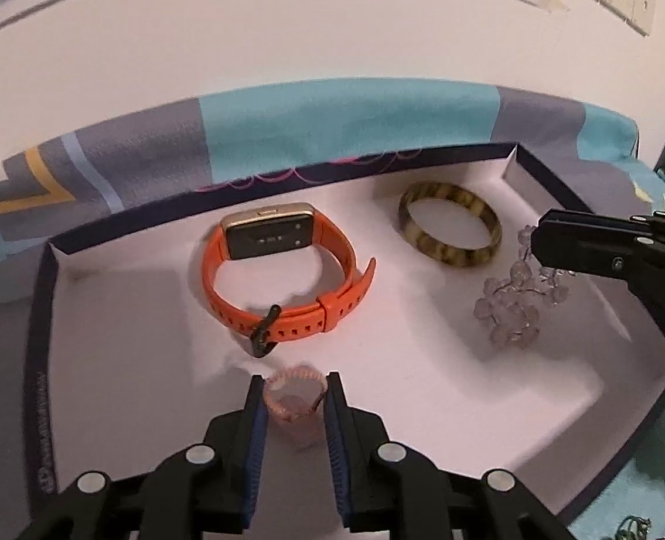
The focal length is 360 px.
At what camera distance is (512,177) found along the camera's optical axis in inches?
9.27

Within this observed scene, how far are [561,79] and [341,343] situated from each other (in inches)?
15.34

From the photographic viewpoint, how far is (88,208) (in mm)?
205

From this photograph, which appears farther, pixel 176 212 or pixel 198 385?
pixel 176 212

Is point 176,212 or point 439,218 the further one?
point 439,218

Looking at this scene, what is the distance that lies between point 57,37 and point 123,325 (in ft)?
0.597

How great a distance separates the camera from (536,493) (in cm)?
10.5

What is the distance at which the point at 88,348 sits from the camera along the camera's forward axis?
0.417ft

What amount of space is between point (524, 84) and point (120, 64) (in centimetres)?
35.2

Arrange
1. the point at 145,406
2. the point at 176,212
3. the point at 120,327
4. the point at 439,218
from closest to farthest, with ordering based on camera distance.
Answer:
1. the point at 145,406
2. the point at 120,327
3. the point at 176,212
4. the point at 439,218

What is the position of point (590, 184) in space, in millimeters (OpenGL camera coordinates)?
(240, 82, -264)

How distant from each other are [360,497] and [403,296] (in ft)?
0.346

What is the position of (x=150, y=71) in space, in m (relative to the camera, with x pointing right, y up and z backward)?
(-0.110, 0.128, -0.180)

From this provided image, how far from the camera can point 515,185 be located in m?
0.235

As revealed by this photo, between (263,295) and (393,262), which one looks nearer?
(263,295)

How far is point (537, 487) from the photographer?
107 millimetres

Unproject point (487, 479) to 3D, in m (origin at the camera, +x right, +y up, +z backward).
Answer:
(0.036, -0.046, -0.066)

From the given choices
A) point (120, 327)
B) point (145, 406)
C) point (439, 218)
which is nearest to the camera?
point (145, 406)

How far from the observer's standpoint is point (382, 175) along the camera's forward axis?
7.74 inches

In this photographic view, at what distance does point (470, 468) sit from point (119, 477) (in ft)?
0.425

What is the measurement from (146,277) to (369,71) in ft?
0.687

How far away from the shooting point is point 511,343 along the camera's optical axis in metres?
0.150

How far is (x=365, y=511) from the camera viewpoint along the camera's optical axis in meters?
0.063
